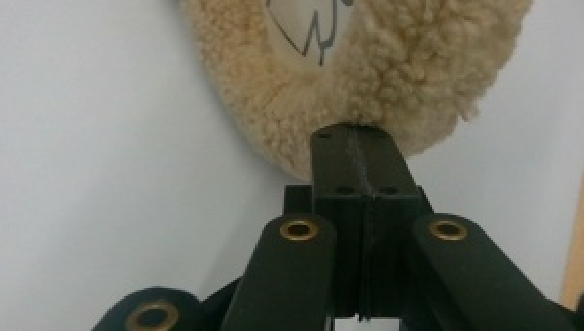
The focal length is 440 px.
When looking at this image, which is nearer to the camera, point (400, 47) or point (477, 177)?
point (400, 47)

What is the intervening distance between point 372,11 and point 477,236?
0.185ft

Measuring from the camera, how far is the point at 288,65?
0.503ft

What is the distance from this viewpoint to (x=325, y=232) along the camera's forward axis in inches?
3.06

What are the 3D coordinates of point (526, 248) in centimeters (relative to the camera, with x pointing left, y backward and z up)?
(-8.0, -14.5, -2.8)

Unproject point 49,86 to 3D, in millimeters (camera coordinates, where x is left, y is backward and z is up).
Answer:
(92, -173, 30)

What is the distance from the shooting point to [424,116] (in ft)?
0.38

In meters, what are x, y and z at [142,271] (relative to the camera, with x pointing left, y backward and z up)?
(0.047, -0.140, -0.033)

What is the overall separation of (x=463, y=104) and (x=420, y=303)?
59mm

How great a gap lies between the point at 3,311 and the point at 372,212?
0.385 feet

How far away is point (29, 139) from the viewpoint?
16.2cm

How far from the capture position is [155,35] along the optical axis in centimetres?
18.7

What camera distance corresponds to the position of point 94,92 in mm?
172

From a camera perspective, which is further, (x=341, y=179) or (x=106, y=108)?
(x=106, y=108)

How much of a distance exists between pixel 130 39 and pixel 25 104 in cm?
4.7

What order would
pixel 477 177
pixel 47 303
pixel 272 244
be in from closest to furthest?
1. pixel 272 244
2. pixel 47 303
3. pixel 477 177

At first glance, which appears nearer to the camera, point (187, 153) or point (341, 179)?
point (341, 179)

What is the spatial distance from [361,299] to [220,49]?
4.60 inches

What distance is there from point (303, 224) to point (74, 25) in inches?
6.18

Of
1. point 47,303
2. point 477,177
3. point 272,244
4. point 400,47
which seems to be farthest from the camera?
point 477,177

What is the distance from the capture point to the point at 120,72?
177 mm

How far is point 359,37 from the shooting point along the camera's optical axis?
0.10 metres

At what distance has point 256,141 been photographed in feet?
0.50
